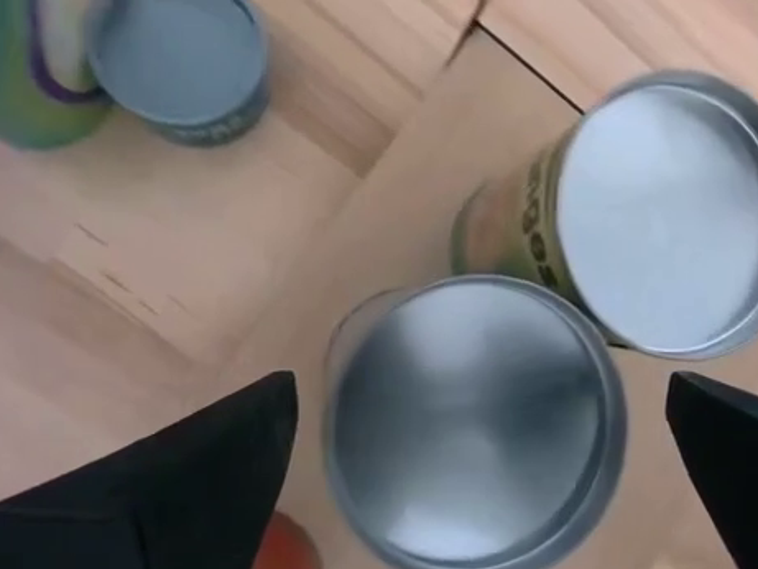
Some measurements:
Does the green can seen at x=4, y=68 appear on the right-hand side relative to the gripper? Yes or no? no
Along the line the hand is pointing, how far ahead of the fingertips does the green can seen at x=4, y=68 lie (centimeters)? 8.4 cm ahead.
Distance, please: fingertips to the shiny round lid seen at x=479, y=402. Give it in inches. About 0.3 in straight-line.
